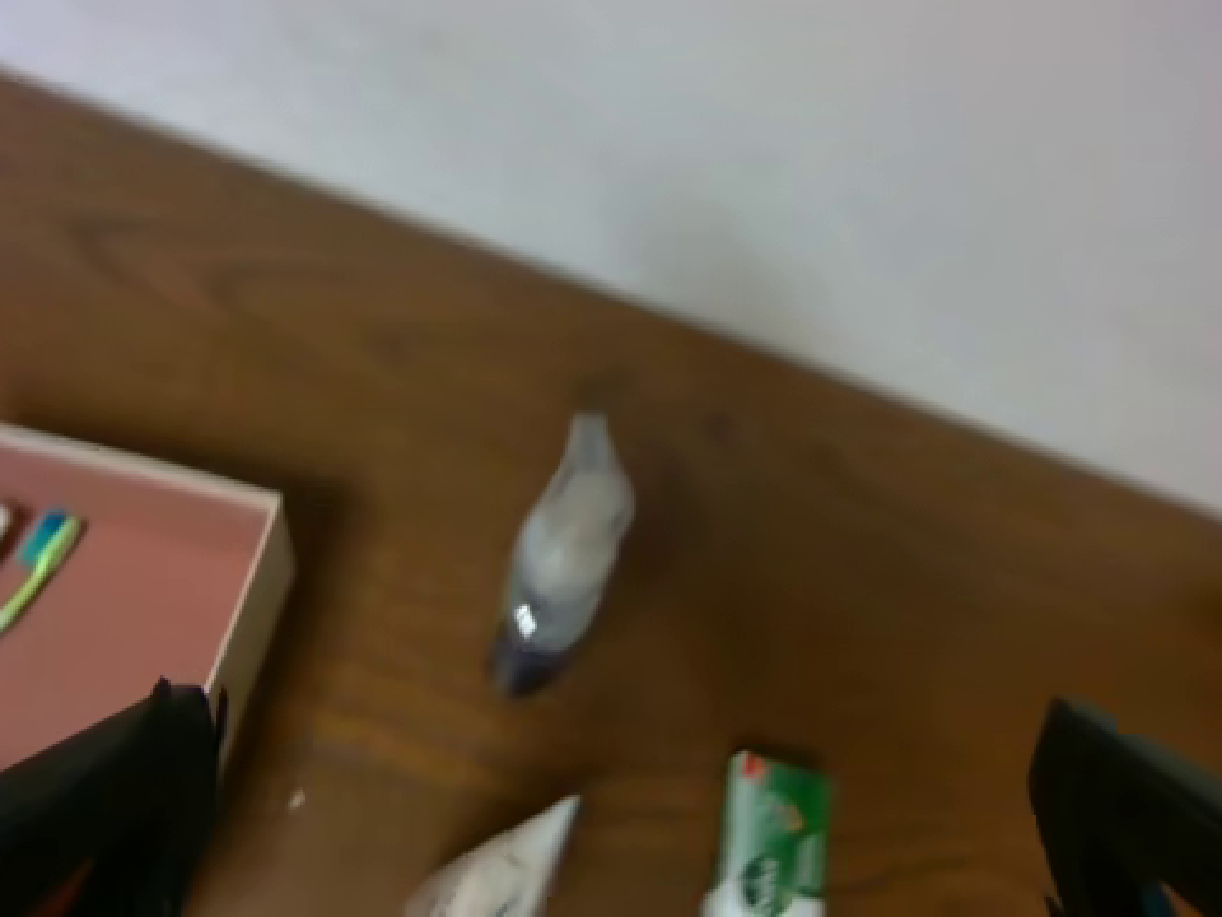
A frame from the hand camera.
Q: Which is closer: the toothpaste tube near (x=777, y=793), the bottle near (x=574, y=526)?
A: the bottle
Q: To pick up the bottle near (x=574, y=526), how wide is it across?
A: 4.3cm
